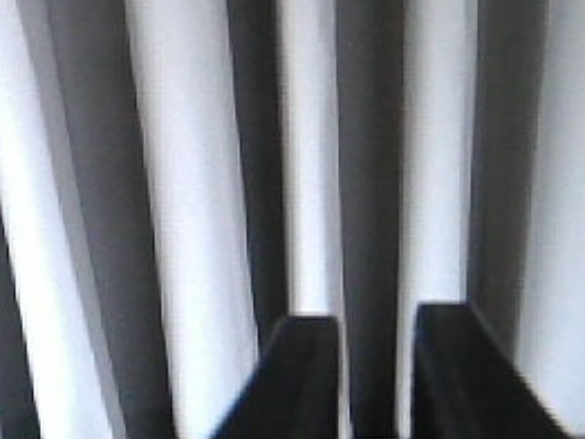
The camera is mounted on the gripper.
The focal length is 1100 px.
i need the depth for the spot at (400, 229)
Tell me briefly. 0.675 m or so.
How far is the spot at (483, 269) from where the picture was taken? Tell me briefly. That's 0.696 m.
Need the farther of the spot at (166, 433) and the spot at (28, 187) from the camera. Tell me briefly. The spot at (166, 433) is further away.
How far from the camera would you say the spot at (86, 256) is? Tell me briefly. It's roughly 0.698 m from the lens.
I'd like to know the distance between the spot at (483, 269) and the spot at (339, 160). Tell me briefly. Roughly 0.121 m.
